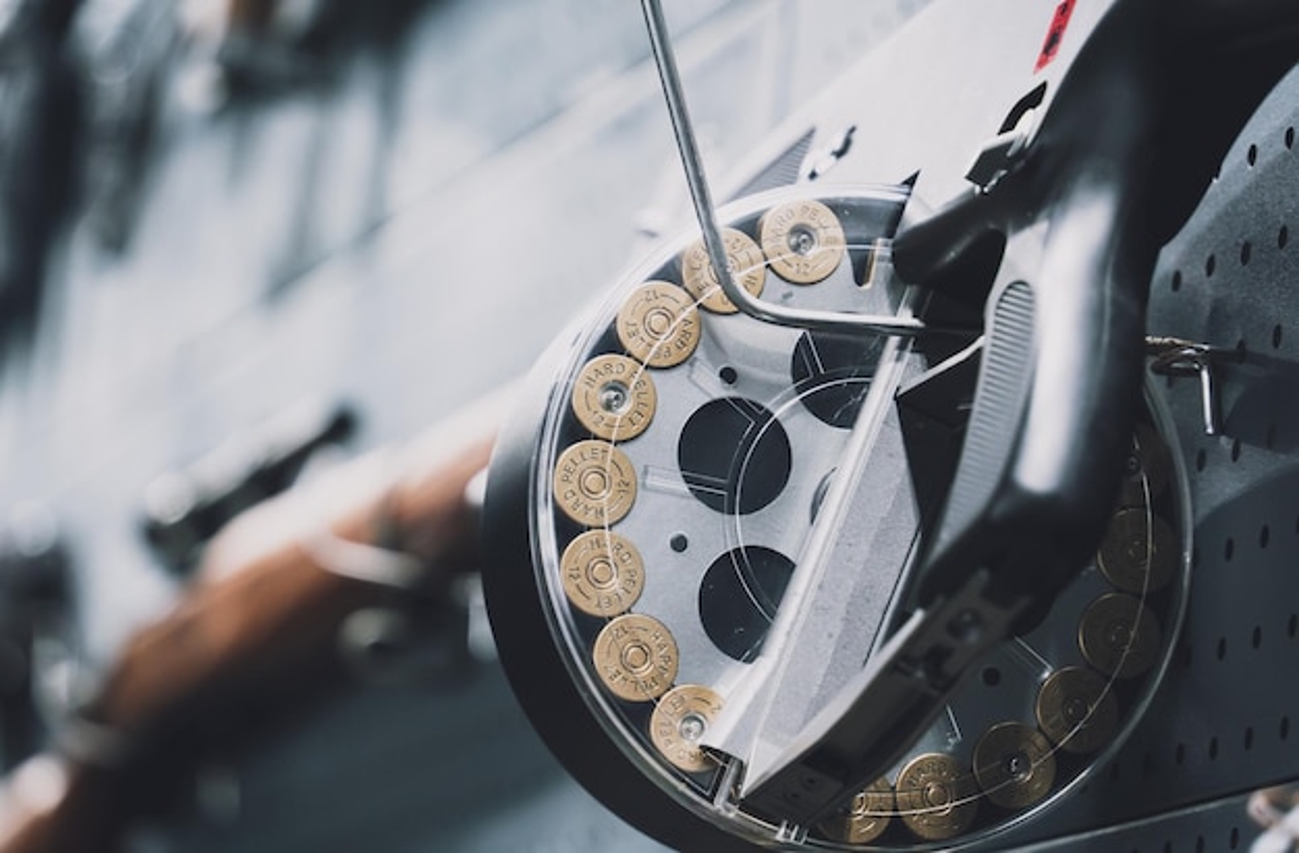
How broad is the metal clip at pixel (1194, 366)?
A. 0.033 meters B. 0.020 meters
B. 0.020 meters
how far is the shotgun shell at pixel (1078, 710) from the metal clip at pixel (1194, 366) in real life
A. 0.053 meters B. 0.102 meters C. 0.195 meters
B. 0.102 meters
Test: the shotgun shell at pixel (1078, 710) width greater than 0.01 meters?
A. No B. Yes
B. Yes
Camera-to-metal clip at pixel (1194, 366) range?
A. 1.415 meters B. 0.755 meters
B. 0.755 meters
